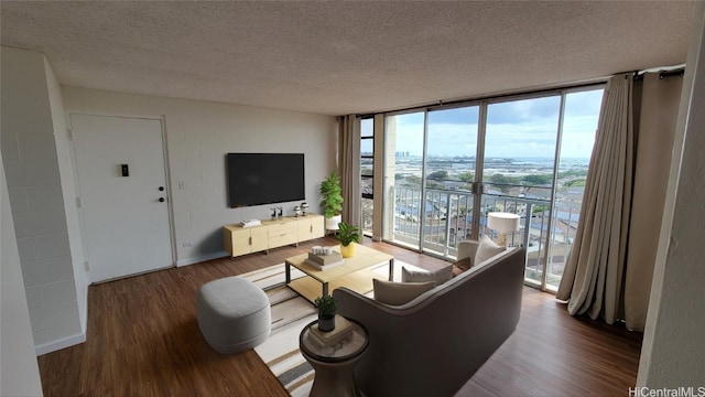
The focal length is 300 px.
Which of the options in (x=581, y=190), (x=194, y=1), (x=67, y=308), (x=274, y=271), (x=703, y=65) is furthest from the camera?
(x=274, y=271)

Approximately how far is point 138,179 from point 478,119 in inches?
172

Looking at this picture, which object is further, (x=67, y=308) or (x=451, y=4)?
(x=67, y=308)

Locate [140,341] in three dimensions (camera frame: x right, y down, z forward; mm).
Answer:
(-1751, 1178, 2512)

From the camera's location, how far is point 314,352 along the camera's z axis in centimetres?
159

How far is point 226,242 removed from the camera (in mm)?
4441

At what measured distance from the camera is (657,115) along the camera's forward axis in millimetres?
2551

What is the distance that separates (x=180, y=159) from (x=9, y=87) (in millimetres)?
1948

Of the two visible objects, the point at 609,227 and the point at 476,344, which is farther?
the point at 609,227

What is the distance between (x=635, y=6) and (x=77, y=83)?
14.9 feet

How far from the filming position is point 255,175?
474cm

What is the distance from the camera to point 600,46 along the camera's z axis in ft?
6.69

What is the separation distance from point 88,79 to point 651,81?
5.14 metres

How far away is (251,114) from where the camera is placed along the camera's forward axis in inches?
182

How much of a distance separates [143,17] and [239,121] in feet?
9.54

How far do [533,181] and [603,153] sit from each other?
77 centimetres

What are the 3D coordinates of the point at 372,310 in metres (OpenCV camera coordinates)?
(0.11, 0.63, 1.70)

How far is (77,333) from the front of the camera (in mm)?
2500

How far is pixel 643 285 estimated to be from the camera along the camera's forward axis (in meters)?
2.71

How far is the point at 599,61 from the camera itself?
234 centimetres

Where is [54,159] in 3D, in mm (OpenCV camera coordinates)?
(-2258, -296, 2305)

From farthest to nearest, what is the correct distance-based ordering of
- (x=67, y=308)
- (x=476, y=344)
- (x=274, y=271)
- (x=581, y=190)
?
1. (x=274, y=271)
2. (x=581, y=190)
3. (x=67, y=308)
4. (x=476, y=344)

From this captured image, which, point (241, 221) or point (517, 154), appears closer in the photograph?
point (517, 154)
